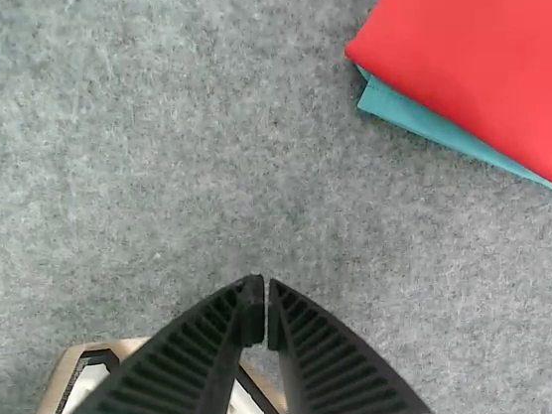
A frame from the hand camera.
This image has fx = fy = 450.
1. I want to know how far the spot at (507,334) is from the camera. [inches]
9.8
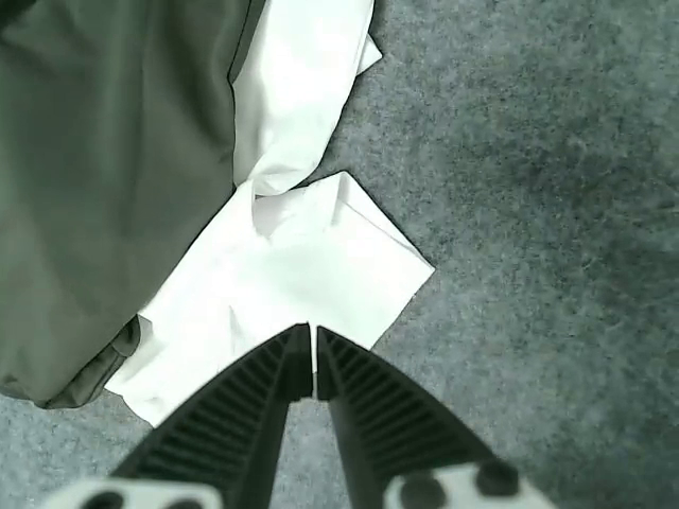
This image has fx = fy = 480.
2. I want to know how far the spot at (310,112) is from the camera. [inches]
9.1
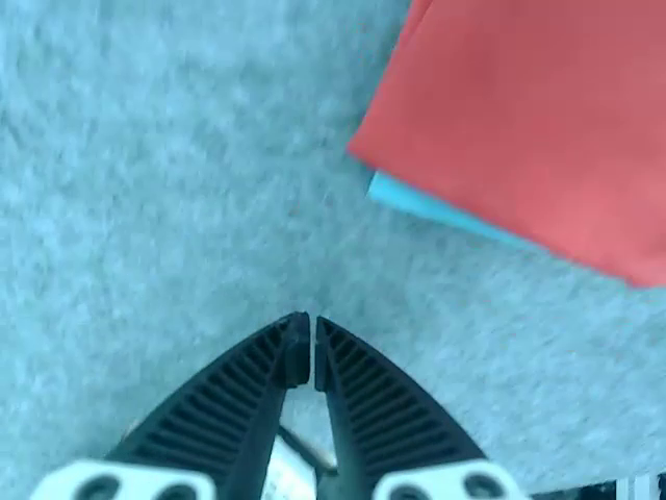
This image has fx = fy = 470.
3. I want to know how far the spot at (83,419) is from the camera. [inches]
10.3
